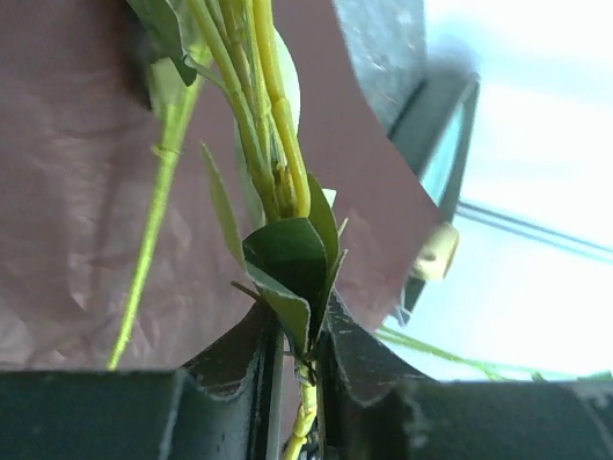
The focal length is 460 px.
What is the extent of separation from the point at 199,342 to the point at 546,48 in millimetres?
487

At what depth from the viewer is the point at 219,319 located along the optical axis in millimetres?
322

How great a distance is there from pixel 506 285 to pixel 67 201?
82.5cm

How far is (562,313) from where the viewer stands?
2.642ft

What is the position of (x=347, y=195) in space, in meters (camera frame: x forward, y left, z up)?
(0.417, -0.037, 0.032)

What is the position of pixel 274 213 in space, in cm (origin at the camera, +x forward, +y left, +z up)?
(11.2, 0.8, 0.4)

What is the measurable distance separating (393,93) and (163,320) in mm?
372

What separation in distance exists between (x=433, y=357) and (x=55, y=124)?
2.576ft

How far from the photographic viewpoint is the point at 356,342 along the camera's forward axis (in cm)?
9.6

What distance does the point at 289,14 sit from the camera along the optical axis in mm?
285

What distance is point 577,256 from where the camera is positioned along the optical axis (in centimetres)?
83.7

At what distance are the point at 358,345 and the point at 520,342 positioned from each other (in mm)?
820

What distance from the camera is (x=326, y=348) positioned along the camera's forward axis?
0.10 m

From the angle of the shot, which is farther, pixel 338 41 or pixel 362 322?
pixel 362 322

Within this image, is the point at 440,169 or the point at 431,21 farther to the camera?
the point at 440,169

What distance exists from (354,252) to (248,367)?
354 millimetres

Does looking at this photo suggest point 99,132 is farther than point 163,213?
No

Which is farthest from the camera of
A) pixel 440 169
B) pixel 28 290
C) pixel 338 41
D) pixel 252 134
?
pixel 440 169

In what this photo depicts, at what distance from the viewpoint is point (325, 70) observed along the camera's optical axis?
1.138 feet

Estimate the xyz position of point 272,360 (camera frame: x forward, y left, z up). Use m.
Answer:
(0.101, 0.007, -0.029)

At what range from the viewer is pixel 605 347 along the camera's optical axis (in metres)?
0.77

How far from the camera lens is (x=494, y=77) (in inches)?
22.82

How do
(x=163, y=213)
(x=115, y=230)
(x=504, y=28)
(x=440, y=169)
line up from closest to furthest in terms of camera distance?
(x=115, y=230), (x=163, y=213), (x=504, y=28), (x=440, y=169)
